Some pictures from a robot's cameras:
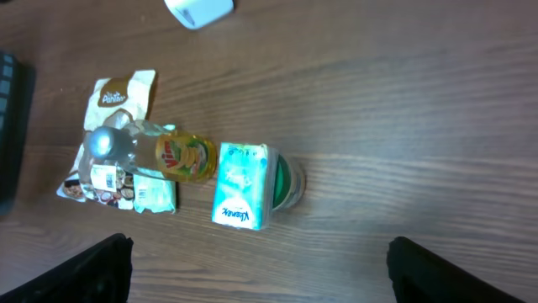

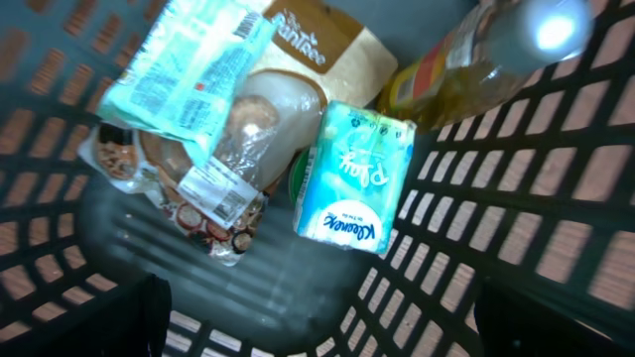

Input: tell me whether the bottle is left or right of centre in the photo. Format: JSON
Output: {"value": "right"}
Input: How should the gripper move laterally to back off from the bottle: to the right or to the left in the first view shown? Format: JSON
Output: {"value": "right"}
